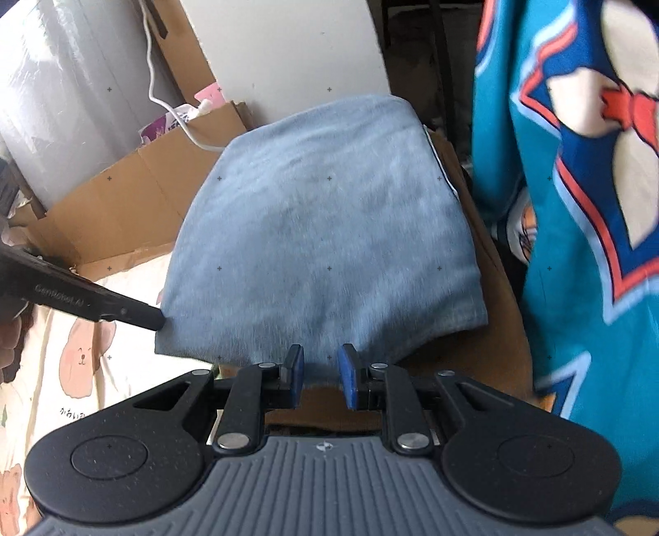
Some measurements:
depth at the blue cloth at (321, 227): 20.5cm
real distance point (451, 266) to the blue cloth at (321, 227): 9.0cm
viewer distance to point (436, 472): 4.6cm
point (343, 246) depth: 19.1cm
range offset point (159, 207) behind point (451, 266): 36.5cm
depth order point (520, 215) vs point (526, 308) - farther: point (520, 215)
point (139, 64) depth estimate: 51.6cm
